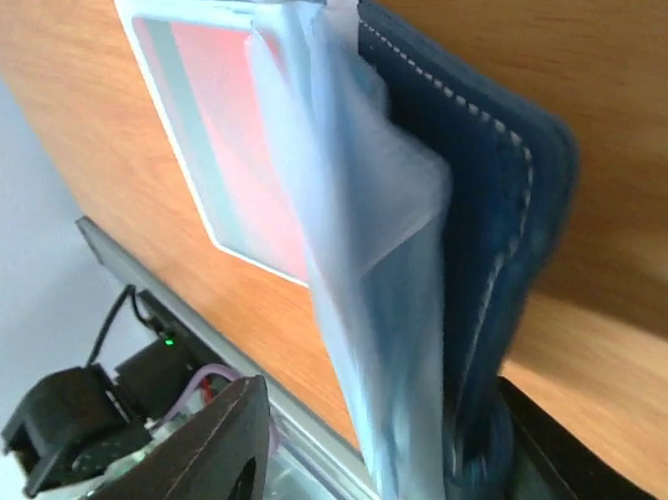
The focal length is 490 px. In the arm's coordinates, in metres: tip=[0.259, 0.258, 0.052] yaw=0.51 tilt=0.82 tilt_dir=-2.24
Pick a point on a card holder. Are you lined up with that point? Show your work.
Card holder: pixel (511, 155)
Going straight down, the gripper lands at: (490, 290)
Error right in the image ≈ 0.005 m
Error up in the image ≈ 0.048 m
Image right, in the arm's axes = (cos(yaw), sin(yaw)) = (cos(0.51), sin(0.51)) = (0.873, 0.488)
Image up, in the arm's axes = (-sin(yaw), cos(yaw)) = (-0.488, 0.873)
Move = error right · image right + error up · image up = 0.005 · (0.873, 0.488) + 0.048 · (-0.488, 0.873) = (-0.019, 0.044) m
Goal = tip + move = (0.259, 0.258) + (-0.019, 0.044) = (0.240, 0.302) m
Distance to move = √((-0.019)² + 0.044²) = 0.048 m
Lined up (within 0.02 m)? 0.048 ≥ 0.02, so no
